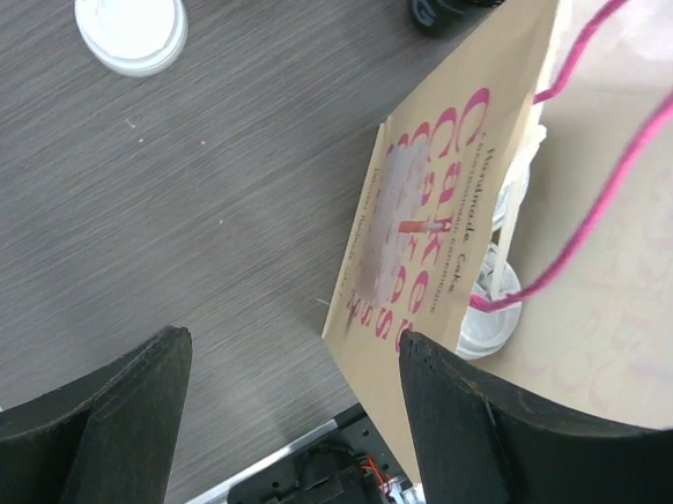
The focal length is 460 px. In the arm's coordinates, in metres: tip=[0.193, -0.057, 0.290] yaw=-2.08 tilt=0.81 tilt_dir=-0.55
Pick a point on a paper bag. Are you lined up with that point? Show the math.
Paper bag: at (445, 147)
Where the gripper would land if it went straight down: (286, 280)
Gap right in the picture ≈ 0.081 m
Gap up in the picture ≈ 0.081 m
Picture right, in the arm's axes = (cos(yaw), sin(yaw)) = (cos(-2.08), sin(-2.08)) = (-0.487, -0.873)
Picture up, in the arm's axes = (-sin(yaw), cos(yaw)) = (0.873, -0.487)
Move = gap right × picture right + gap up × picture up = 0.081 × (-0.487, -0.873) + 0.081 × (0.873, -0.487) = (0.031, -0.110) m
New position = tip + move = (0.193, -0.057) + (0.031, -0.110) = (0.224, -0.167) m
Length of the move = √(0.031² + (-0.110)²) = 0.114 m
Lined up (within 0.02 m)? 0.114 ≥ 0.02, so no
